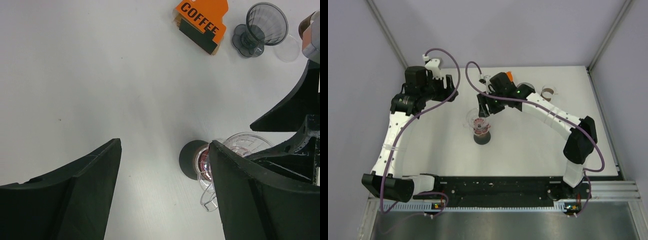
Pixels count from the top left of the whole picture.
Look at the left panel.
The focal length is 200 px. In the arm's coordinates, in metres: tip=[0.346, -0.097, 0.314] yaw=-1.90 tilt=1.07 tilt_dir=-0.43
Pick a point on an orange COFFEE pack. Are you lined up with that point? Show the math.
Orange COFFEE pack: pixel (201, 22)
Spot straight below the gripper: (142, 153)
Offset right in the image ≈ 0.124 m
Offset up in the image ≈ 0.289 m
Image right, in the arm's axes = (cos(yaw), sin(yaw)) = (cos(-1.90), sin(-1.90)) = (-0.323, -0.946)
Image up, in the arm's axes = (-sin(yaw), cos(yaw)) = (0.946, -0.323)
Move = offset right × image right + offset up × image up = 0.124 × (-0.323, -0.946) + 0.289 × (0.946, -0.323) = (0.233, -0.211) m
Target = tip + move = (0.346, -0.097) + (0.233, -0.211) = (0.579, -0.308) m
Length of the move = √(0.233² + (-0.211)²) = 0.314 m
Lined up (within 0.02 m)? 0.314 ≥ 0.02, so no
